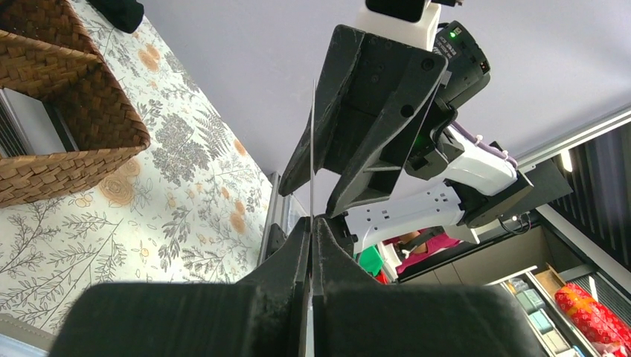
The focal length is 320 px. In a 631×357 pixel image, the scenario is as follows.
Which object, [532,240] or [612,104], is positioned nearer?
[612,104]

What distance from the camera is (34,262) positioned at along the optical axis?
236 millimetres

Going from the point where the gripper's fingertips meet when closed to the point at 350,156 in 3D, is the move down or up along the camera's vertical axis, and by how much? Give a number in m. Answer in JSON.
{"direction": "up", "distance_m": 0.038}

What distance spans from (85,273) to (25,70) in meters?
0.172

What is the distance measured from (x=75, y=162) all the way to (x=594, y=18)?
2.913ft

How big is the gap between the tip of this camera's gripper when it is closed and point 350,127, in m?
0.101

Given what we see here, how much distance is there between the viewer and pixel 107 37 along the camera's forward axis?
1.481ft

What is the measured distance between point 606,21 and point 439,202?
52.9 cm

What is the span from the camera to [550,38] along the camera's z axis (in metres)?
0.650

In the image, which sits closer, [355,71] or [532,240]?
[355,71]

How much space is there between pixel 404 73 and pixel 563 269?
181.32 inches

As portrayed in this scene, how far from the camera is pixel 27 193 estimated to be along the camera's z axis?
0.745ft

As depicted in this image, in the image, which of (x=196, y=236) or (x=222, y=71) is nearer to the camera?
(x=196, y=236)

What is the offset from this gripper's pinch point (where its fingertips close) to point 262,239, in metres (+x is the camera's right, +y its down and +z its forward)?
(-0.099, 0.086, 0.437)

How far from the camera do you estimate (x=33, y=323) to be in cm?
21.8

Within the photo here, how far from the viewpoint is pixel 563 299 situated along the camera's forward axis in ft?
9.561

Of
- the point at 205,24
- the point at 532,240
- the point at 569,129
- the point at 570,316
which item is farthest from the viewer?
the point at 532,240

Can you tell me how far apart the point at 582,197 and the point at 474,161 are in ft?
13.648

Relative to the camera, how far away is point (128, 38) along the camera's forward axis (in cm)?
50.0

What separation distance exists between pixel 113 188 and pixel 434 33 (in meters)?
0.338

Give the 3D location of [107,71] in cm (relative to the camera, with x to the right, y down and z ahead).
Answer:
(-19.5, -10.3, 29.3)

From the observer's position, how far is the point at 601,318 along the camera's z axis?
2612 millimetres

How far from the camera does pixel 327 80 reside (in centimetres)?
20.4

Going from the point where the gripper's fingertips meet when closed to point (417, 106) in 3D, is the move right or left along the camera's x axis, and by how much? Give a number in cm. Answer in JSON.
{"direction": "right", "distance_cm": 6.3}

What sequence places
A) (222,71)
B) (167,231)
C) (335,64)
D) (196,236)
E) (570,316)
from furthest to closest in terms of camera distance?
(570,316)
(222,71)
(196,236)
(167,231)
(335,64)

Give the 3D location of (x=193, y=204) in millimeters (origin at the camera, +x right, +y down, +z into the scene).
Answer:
(-174, 32, 449)

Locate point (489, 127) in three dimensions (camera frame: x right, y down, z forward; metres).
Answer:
(0.414, -0.131, 0.764)
